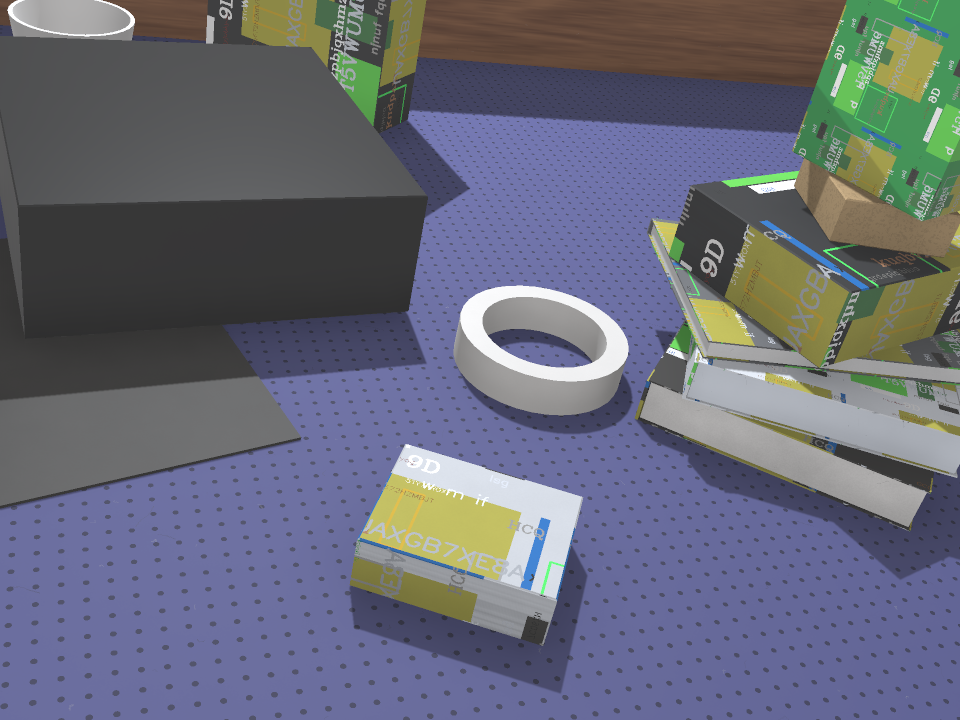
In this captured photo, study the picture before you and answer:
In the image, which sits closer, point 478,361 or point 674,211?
point 478,361

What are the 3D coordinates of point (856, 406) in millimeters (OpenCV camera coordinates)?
(202, 25, 591)

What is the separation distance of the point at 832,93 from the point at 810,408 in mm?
177

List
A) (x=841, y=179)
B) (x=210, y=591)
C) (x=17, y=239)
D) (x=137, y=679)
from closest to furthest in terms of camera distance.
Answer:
(x=137, y=679)
(x=210, y=591)
(x=17, y=239)
(x=841, y=179)

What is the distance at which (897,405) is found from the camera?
59.9 centimetres

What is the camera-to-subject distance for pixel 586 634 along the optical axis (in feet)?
1.615

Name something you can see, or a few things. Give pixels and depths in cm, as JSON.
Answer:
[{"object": "box", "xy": [195, 188], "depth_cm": 59.7}]

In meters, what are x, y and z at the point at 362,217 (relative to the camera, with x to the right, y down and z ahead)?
(-0.068, -0.082, 0.633)

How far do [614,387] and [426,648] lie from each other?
231mm

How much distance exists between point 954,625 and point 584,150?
546mm

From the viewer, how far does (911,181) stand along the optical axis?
59.0 centimetres

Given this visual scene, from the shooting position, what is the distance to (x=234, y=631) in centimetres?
45.7

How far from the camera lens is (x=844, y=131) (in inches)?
24.21

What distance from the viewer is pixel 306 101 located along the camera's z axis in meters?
0.726

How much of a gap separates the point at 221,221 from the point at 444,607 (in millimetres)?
251

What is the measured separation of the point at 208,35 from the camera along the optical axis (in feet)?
3.076

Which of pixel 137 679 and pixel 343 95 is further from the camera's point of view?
pixel 343 95

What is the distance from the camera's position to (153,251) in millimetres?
592
